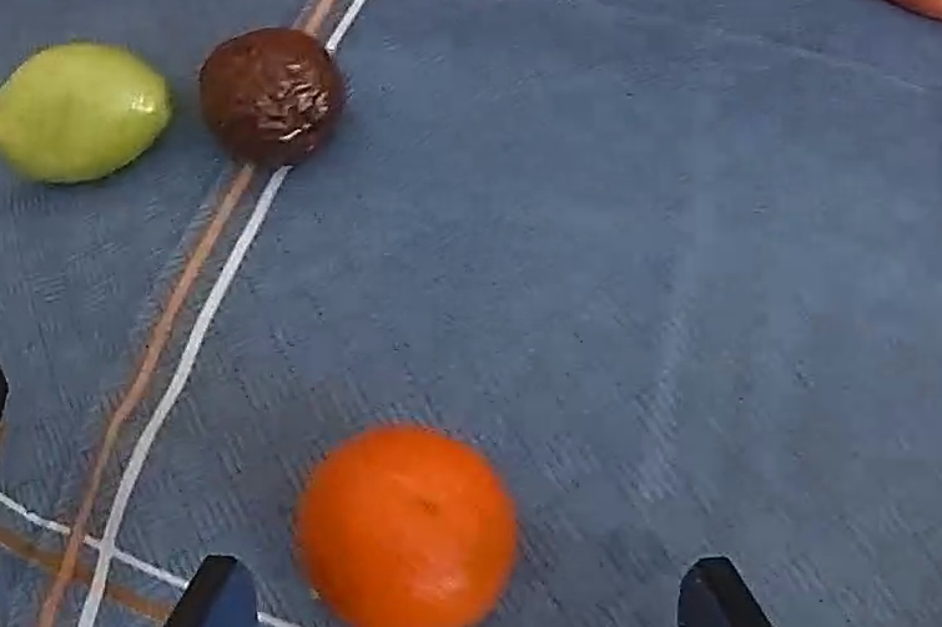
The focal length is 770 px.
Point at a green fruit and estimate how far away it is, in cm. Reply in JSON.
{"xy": [75, 111], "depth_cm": 16.8}
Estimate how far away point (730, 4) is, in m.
0.19
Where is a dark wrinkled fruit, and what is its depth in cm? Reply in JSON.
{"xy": [270, 94], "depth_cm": 16.6}
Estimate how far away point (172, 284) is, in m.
0.17
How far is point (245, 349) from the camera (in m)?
0.16
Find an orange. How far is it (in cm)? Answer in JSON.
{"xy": [403, 530], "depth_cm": 11.4}
